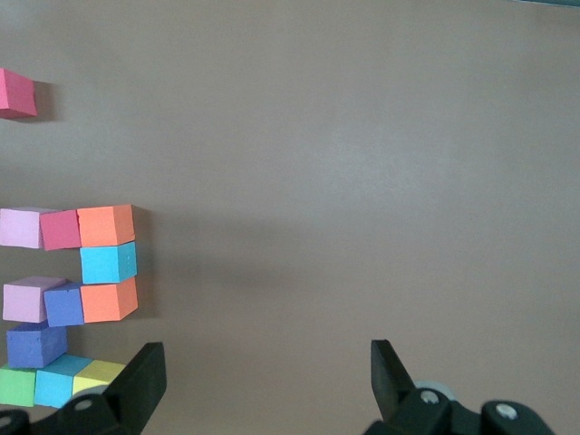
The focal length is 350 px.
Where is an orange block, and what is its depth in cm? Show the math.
Pixel: (103, 226)
Opposite edges: (104, 207), (108, 246)
Span in pixels = sqrt((108 - 104)^2 + (246 - 207)^2) = 39 px
Actual span ≈ 6.1 cm
Depth = focal length * actual span / span in pixels = 350 * 6.1 / 39 = 54.7 cm
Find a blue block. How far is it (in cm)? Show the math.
Pixel: (107, 265)
Opposite edges: (107, 246), (111, 282)
Span in pixels = sqrt((111 - 107)^2 + (282 - 246)^2) = 36 px
Actual span ≈ 5.7 cm
Depth = focal length * actual span / span in pixels = 350 * 5.7 / 36 = 55.4 cm
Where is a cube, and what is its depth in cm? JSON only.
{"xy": [16, 88], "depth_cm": 54.9}
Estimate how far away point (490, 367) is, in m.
0.595
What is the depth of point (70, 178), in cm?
60.1
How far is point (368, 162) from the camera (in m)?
0.577
